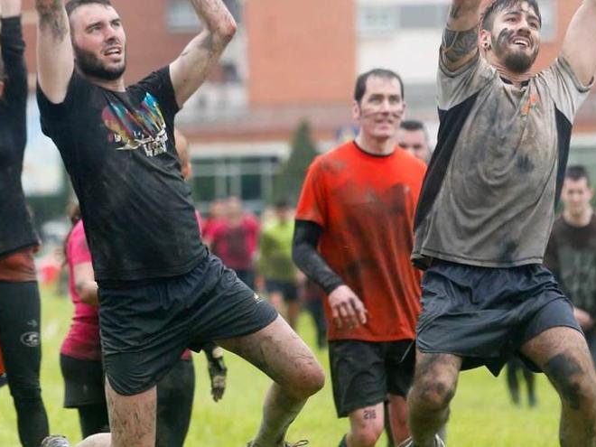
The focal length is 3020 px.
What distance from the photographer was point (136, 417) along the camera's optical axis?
13574 millimetres

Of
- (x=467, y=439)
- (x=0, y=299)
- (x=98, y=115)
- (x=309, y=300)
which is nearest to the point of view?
(x=98, y=115)

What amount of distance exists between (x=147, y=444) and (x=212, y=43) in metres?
1.89

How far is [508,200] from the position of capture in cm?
1410

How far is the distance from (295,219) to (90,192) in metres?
4.09

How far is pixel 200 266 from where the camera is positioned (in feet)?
45.4

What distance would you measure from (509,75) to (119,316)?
7.69ft

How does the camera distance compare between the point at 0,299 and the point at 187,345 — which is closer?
the point at 187,345

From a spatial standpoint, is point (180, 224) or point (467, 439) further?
point (467, 439)

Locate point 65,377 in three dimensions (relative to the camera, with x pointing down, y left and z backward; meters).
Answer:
(0.84, 1.27, -16.51)

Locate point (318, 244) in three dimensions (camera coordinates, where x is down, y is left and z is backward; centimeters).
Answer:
(12, -12, -1758)

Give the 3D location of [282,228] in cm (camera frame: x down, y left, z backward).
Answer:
(7, 25, -4759)

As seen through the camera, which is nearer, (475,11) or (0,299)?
(475,11)

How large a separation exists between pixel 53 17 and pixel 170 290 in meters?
1.37

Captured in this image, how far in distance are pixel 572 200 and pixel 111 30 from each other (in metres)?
11.8

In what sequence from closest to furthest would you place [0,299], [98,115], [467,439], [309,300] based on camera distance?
[98,115]
[0,299]
[467,439]
[309,300]

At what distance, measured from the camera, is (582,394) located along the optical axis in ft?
44.2

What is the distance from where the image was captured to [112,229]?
1353 cm

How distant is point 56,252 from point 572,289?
777 centimetres

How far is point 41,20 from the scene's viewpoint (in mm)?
13182

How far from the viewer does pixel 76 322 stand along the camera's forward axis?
16634 millimetres

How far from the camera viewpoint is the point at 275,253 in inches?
1854

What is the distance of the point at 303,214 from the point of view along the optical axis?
57.2 feet
